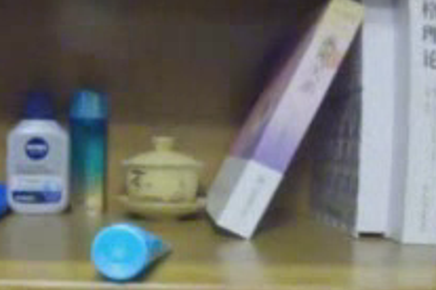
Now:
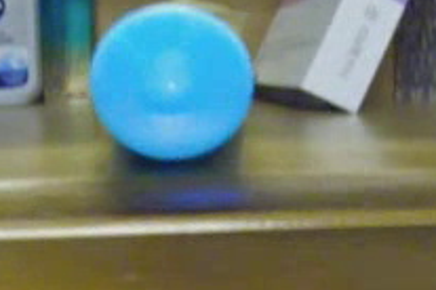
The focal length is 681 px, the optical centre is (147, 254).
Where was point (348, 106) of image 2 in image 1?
[244, 235]
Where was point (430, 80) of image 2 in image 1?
[323, 207]
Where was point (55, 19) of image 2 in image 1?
[81, 157]
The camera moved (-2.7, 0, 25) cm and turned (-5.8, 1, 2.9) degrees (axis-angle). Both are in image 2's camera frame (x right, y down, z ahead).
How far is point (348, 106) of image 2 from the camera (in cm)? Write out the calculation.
Match in image 1: (244, 235)
Lens distortion: too large to triangulate
Depth ≈ 29.3 cm
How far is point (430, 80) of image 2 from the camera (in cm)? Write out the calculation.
Match in image 1: (323, 207)
Lens distortion: too large to triangulate
Depth ≈ 40.7 cm
